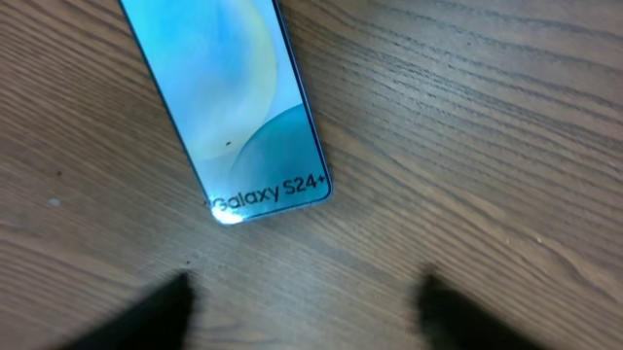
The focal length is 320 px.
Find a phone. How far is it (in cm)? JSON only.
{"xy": [215, 42], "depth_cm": 15.6}
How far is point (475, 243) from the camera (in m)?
0.201
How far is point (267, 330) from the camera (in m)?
0.233
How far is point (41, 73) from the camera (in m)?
0.174
